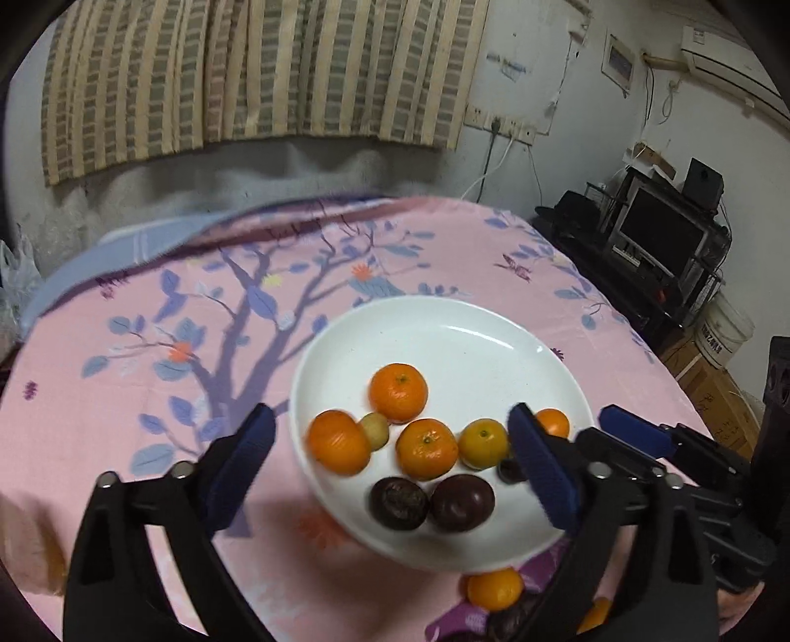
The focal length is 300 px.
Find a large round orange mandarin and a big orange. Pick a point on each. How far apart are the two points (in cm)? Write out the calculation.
Large round orange mandarin: pixel (399, 388), depth ≈ 21.2 cm
Big orange: pixel (426, 447), depth ≈ 18.5 cm
Gap across the image ≈ 3.8 cm
Depth gap = 21.2 - 18.5 = 2.7 cm
Distance = √(gap across the image² + depth gap²) = √(3.8² + 2.7²) = 4.7 cm
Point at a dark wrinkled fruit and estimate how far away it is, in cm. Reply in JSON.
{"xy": [396, 502], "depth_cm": 15.9}
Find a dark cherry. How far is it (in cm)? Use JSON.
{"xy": [508, 469], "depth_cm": 19.2}
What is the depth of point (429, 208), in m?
0.547
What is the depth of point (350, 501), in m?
0.164
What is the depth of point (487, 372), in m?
0.286
